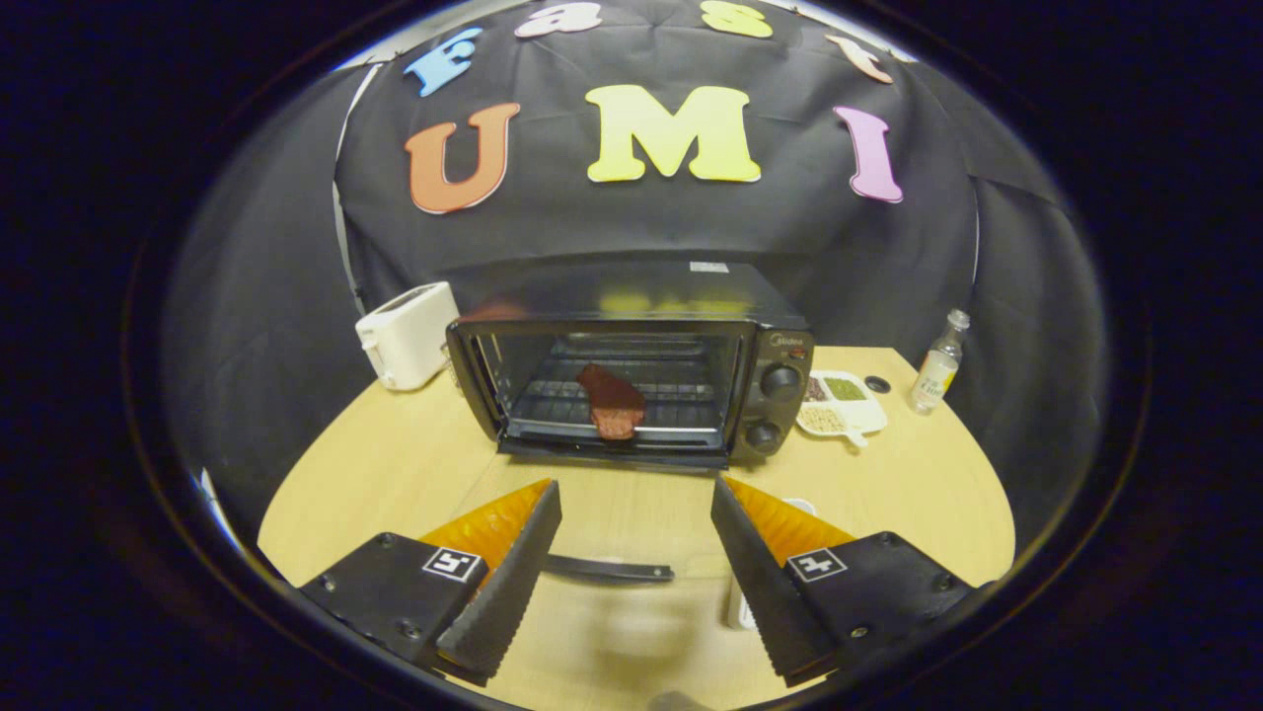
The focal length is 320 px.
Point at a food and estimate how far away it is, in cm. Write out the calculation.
Pixel: (616, 401)
Opposite edges: (590, 408), (636, 391)
Size in the image = √((636 − 590)² + (408 − 391)²) = 49 px
Physical size ≈ 5.6 cm
Depth = focal length × physical size ÷ size in the image = 320 × 5.6 ÷ 49 = 36.6 cm
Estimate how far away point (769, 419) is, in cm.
28.6
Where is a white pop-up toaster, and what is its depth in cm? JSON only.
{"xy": [401, 332], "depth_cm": 41.9}
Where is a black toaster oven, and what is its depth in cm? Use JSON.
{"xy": [686, 324], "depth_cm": 24.7}
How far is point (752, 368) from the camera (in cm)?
26.0
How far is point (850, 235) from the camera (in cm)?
52.6
